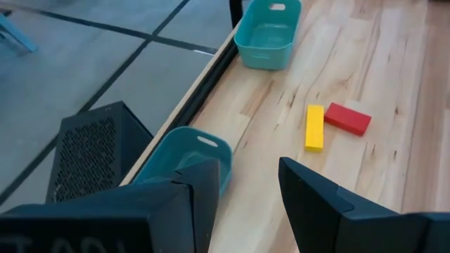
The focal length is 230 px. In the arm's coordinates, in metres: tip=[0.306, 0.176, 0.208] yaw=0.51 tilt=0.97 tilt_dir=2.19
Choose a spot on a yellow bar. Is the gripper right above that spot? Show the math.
Yellow bar: pixel (314, 112)
Going straight down, the gripper lands at: (264, 241)
Offset right in the image ≈ 0.094 m
Offset up in the image ≈ 0.177 m
Image right, in the arm's axes = (cos(yaw), sin(yaw)) = (cos(0.51), sin(0.51)) = (0.873, 0.488)
Image up, in the arm's axes = (-sin(yaw), cos(yaw)) = (-0.488, 0.873)
Move = offset right * image right + offset up * image up = 0.094 * (0.873, 0.488) + 0.177 * (-0.488, 0.873) = (-0.004, 0.200) m
New position = tip + move = (0.306, 0.176) + (-0.004, 0.200) = (0.302, 0.376) m
Length of the move = sqrt((-0.004)^2 + 0.200^2) = 0.200 m
Lined up (within 0.02 m)? 0.200 >= 0.02, so no
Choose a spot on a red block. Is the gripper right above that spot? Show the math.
Red block: pixel (342, 117)
Going straight down, the gripper lands at: (264, 241)
Offset right in the image ≈ 0.133 m
Offset up in the image ≈ 0.165 m
Image right, in the arm's axes = (cos(yaw), sin(yaw)) = (cos(0.51), sin(0.51)) = (0.873, 0.488)
Image up, in the arm's axes = (-sin(yaw), cos(yaw)) = (-0.488, 0.873)
Move = offset right * image right + offset up * image up = 0.133 * (0.873, 0.488) + 0.165 * (-0.488, 0.873) = (0.036, 0.209) m
New position = tip + move = (0.306, 0.176) + (0.036, 0.209) = (0.342, 0.385) m
Length of the move = sqrt(0.036^2 + 0.209^2) = 0.212 m
Lined up (within 0.02 m)? 0.212 >= 0.02, so no
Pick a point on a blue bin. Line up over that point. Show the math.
Blue bin: pixel (264, 37)
Going straight down, the gripper lands at: (264, 241)
Offset right in the image ≈ 0.038 m
Offset up in the image ≈ 0.391 m
Image right, in the arm's axes = (cos(yaw), sin(yaw)) = (cos(0.51), sin(0.51)) = (0.873, 0.488)
Image up, in the arm's axes = (-sin(yaw), cos(yaw)) = (-0.488, 0.873)
Move = offset right * image right + offset up * image up = 0.038 * (0.873, 0.488) + 0.391 * (-0.488, 0.873) = (-0.158, 0.360) m
New position = tip + move = (0.306, 0.176) + (-0.158, 0.360) = (0.148, 0.536) m
Length of the move = sqrt((-0.158)^2 + 0.360^2) = 0.393 m
Lined up already (within 0.02 m)? 0.393 >= 0.02, so no
